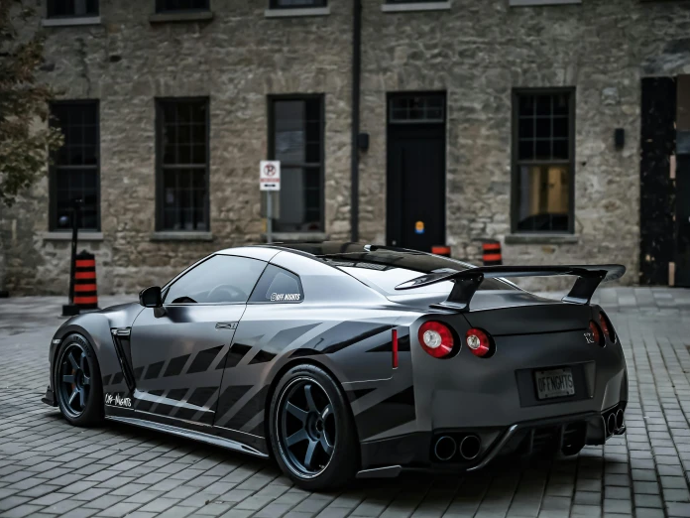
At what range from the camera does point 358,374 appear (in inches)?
210

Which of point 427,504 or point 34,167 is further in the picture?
point 34,167

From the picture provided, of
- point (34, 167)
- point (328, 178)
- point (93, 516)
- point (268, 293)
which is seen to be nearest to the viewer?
point (93, 516)

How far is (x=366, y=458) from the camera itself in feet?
17.3

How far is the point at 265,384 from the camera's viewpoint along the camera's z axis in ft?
19.3

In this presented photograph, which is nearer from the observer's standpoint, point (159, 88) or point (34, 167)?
point (34, 167)

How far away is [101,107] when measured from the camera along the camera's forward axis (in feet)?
65.8

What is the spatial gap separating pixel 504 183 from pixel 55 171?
8870 mm

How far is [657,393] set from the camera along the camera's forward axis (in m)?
8.93

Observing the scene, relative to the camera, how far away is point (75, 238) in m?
16.9

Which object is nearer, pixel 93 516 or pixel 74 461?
pixel 93 516

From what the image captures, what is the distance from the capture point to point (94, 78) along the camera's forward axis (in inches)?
789

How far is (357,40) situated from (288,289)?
13.3m

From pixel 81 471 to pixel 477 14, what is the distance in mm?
14117

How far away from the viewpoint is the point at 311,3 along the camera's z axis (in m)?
19.3

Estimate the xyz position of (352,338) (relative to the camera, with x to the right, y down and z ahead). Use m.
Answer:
(0.04, 0.42, 5.46)

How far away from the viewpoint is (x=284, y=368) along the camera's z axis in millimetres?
5825

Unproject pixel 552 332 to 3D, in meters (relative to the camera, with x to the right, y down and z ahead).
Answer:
(1.12, 0.40, 5.56)

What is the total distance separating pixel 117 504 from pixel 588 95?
14.5 meters

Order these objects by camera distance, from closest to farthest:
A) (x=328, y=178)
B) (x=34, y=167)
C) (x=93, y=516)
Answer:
(x=93, y=516)
(x=34, y=167)
(x=328, y=178)

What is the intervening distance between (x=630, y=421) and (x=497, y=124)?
11360mm

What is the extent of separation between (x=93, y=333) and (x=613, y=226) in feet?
41.3

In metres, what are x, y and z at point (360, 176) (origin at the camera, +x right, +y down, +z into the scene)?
(0.28, -1.52, 19.03)
